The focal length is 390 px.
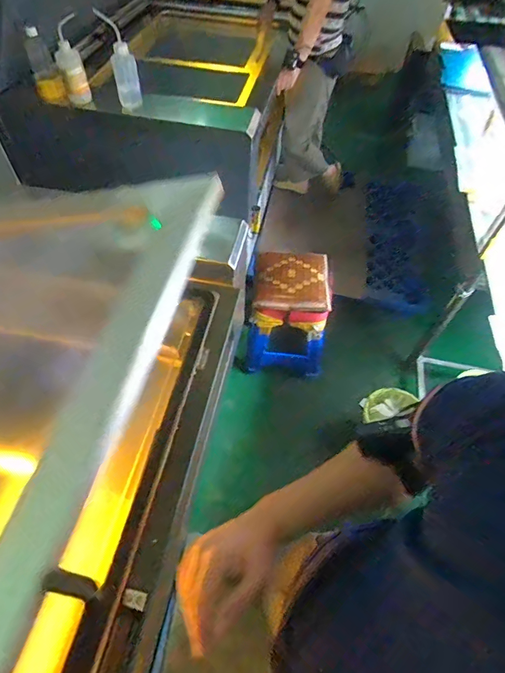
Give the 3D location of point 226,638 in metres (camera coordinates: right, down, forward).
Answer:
(-0.026, 0.297, 0.387)

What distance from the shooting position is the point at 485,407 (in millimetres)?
389

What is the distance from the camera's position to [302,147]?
236.0 cm

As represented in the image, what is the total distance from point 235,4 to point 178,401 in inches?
83.98

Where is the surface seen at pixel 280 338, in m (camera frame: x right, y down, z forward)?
(0.131, 0.011, 1.817)

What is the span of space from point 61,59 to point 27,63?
0.157m

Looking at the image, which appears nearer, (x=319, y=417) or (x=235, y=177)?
(x=235, y=177)

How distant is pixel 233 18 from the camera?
77.62 inches

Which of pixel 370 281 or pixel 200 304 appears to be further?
pixel 370 281

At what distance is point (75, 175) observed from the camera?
1.508 m

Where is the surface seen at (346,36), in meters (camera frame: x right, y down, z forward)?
(0.431, -1.380, 1.811)

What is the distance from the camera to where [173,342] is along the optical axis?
92.2 centimetres

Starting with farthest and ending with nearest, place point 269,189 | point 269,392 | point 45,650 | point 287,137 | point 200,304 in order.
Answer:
point 269,189, point 287,137, point 269,392, point 200,304, point 45,650

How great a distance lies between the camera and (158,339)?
521 mm

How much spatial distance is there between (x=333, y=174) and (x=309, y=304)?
1.341 metres

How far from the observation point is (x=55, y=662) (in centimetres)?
29.8

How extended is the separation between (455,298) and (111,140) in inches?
57.84

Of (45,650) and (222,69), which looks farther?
(222,69)

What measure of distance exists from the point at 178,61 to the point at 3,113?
1287 millimetres

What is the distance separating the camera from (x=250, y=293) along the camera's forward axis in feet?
5.608

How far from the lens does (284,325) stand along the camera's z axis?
1744 millimetres

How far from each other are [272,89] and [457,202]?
1.094 metres

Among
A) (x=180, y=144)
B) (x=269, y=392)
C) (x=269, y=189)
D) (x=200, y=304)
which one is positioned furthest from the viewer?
(x=269, y=189)
